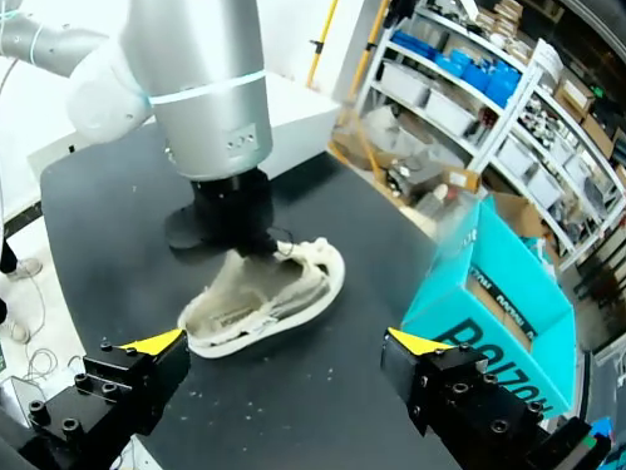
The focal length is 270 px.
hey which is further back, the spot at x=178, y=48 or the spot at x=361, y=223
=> The spot at x=361, y=223
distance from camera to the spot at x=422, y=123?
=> Around 231.3 centimetres
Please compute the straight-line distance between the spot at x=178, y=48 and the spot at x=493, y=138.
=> Around 222.6 centimetres
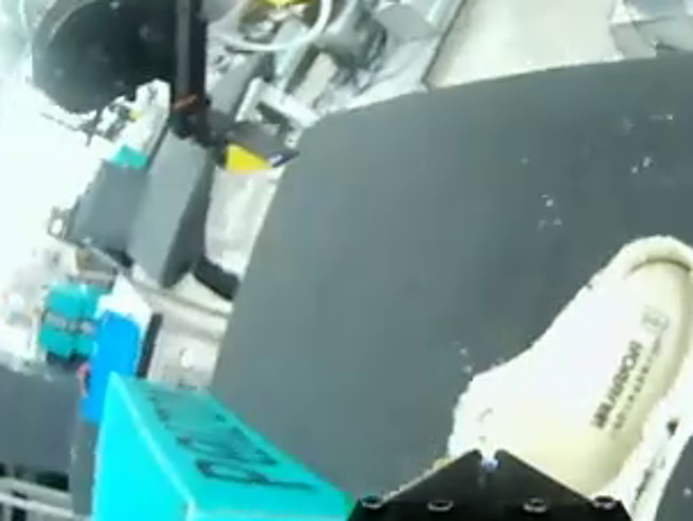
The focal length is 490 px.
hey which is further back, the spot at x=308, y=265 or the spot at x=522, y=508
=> The spot at x=308, y=265
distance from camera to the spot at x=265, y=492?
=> Around 33.8 centimetres
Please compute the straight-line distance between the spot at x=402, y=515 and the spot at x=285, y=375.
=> Around 45.4 centimetres
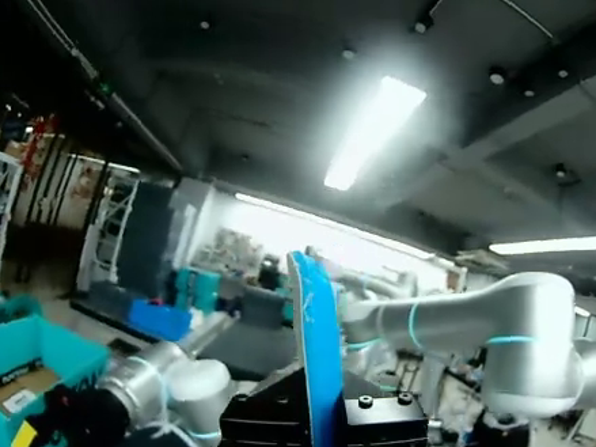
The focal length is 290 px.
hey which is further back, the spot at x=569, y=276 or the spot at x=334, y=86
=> The spot at x=569, y=276
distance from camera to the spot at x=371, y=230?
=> Around 459.8 centimetres
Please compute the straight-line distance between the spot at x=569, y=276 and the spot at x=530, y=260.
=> Around 98.1 centimetres
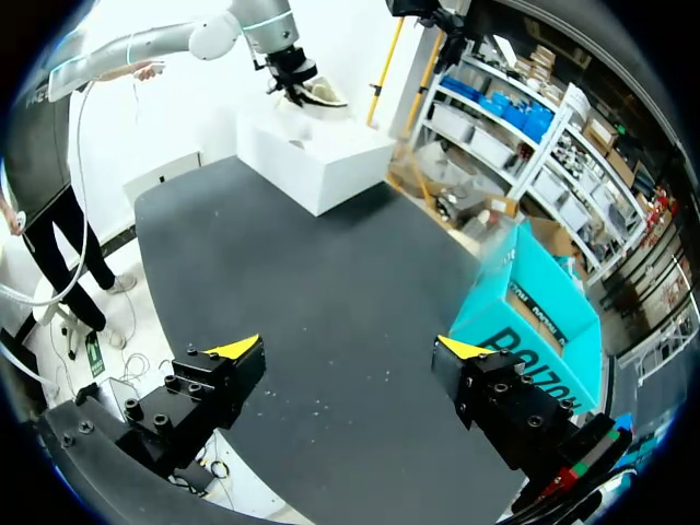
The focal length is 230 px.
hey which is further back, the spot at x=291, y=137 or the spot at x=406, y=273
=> The spot at x=291, y=137
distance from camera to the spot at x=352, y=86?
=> Around 161.5 centimetres
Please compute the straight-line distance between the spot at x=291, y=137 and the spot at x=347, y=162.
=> Around 39.5 centimetres
